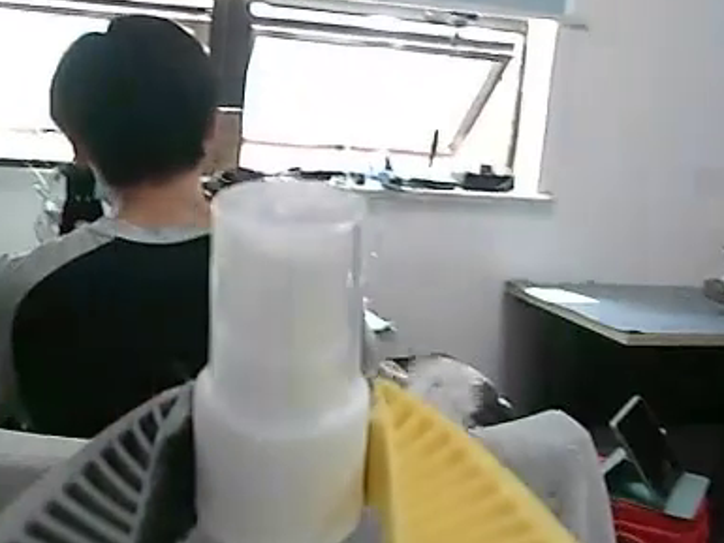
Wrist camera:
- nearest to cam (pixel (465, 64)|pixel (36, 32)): Pixel (36, 32).
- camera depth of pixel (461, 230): 2.54 metres.
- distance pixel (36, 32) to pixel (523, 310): 1.60 metres.
